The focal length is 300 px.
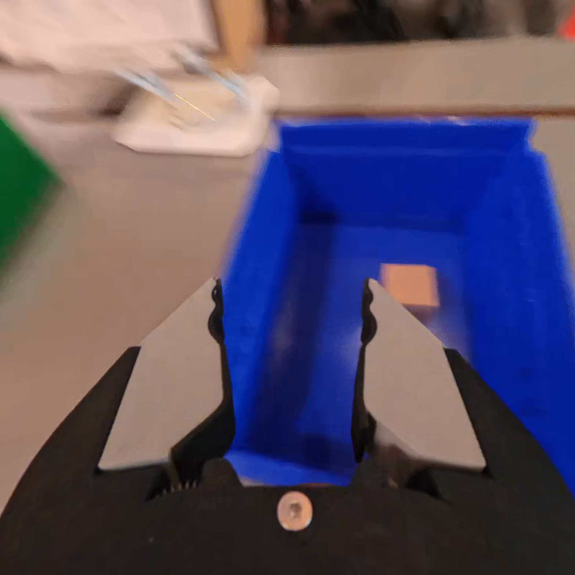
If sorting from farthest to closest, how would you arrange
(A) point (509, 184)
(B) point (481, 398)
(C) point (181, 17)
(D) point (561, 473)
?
1. (C) point (181, 17)
2. (A) point (509, 184)
3. (D) point (561, 473)
4. (B) point (481, 398)

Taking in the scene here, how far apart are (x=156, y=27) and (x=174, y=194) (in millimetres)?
169

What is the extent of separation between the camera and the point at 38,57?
365 millimetres

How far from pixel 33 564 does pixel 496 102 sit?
1.823 feet

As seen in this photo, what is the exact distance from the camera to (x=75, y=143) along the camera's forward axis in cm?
51.6

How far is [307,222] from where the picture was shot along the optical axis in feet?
1.16

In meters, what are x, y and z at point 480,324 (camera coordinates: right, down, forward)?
(0.166, 0.033, 0.249)

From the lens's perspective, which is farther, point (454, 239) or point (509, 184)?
point (454, 239)

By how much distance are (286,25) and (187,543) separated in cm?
277.3

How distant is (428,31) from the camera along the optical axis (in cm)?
191.1

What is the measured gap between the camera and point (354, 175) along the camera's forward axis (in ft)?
1.01

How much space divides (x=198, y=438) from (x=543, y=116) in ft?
1.71

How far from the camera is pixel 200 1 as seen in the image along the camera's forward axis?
0.29 meters

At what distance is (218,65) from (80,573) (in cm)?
38.9

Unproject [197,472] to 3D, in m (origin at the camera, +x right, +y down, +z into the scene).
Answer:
(-0.021, 0.043, 0.066)

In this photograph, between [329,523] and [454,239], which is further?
[454,239]

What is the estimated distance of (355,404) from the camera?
0.07 metres

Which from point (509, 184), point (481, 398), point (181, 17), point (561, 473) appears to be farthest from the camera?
point (181, 17)

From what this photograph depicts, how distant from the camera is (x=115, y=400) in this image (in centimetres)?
7.2

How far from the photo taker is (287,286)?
31.7cm

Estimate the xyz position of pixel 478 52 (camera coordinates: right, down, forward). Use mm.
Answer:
(284, -346, 459)
